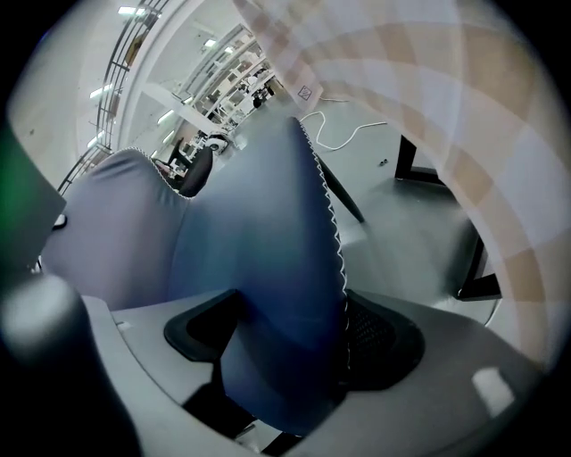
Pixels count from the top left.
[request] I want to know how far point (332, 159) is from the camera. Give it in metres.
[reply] approx. 0.637 metres
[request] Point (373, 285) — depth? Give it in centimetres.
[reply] approx. 35.6 centimetres
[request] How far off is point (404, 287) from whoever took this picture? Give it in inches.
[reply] approx. 11.7 inches
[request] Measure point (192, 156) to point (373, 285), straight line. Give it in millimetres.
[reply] approx. 7382 millimetres
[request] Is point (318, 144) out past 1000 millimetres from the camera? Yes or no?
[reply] no
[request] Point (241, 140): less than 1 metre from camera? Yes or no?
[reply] no
